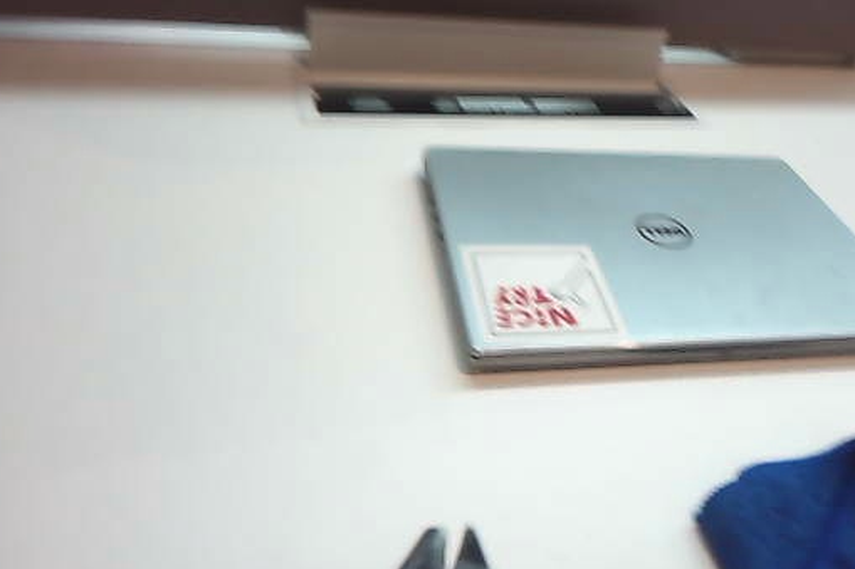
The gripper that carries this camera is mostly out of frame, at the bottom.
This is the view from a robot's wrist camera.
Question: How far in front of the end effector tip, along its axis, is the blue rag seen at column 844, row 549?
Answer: 0.187 m

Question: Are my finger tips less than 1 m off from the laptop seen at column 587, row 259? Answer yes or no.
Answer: yes

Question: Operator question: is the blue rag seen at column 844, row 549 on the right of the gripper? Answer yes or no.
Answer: yes

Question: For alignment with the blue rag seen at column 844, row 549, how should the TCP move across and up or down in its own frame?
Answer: right by 0.159 m; down by 0.220 m

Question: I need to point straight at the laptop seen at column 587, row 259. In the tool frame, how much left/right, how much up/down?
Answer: right by 0.048 m; down by 0.173 m

